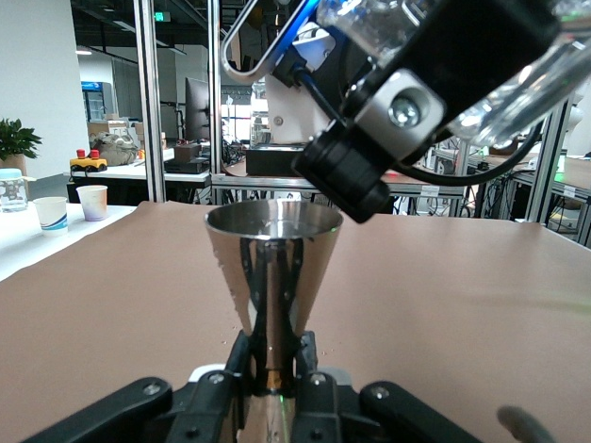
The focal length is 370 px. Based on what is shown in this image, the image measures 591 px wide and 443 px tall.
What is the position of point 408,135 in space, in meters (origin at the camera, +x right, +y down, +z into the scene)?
(0.048, -0.036, 0.154)

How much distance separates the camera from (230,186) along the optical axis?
5.565ft

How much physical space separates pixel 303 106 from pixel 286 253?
0.171 metres

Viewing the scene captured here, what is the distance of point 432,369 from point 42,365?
1.485 feet

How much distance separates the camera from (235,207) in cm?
13.5

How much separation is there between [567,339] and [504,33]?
0.529 meters

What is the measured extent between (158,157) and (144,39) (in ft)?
1.062

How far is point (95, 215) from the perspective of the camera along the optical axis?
99.7 cm

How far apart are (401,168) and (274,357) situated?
124 mm

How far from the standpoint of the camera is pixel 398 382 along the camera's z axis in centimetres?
40.7

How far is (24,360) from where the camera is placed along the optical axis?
422mm

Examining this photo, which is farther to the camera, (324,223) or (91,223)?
(91,223)

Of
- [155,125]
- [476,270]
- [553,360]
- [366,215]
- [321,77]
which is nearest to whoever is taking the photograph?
[366,215]

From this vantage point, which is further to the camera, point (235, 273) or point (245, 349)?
point (245, 349)

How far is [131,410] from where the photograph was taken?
0.101m

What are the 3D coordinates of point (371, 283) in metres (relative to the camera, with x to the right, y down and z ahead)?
(0.137, 0.111, 0.655)

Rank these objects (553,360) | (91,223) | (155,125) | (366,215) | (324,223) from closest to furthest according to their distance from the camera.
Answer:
(324,223)
(366,215)
(553,360)
(91,223)
(155,125)

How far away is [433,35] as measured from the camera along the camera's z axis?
0.453ft

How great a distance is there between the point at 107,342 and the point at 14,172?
879 millimetres

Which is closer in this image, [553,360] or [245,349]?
[245,349]

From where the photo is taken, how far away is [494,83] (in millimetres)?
139

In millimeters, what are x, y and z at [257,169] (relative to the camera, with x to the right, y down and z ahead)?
(-177, -246, 1730)

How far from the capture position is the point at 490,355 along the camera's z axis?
0.456m
